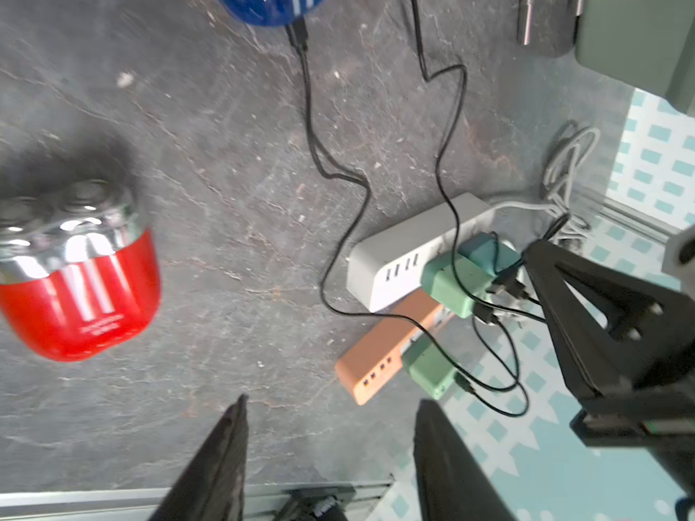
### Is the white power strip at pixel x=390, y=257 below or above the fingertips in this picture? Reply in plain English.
The white power strip at pixel x=390, y=257 appears above the fingertips in the picture.

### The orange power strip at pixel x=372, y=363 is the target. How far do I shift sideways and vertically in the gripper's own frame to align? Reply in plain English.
Move the gripper 4.4 cm right and 19.0 cm down.

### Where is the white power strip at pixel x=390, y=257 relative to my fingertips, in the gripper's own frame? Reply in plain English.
The fingertips will meet the white power strip at pixel x=390, y=257 after a gripper-frame move of 4.9 cm right, 6.5 cm down and 17.9 cm forward.

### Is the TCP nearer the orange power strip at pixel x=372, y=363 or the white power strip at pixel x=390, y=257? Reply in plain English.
The white power strip — that one's closer.

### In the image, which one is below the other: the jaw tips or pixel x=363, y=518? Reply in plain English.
In the image, pixel x=363, y=518 is below the jaw tips.

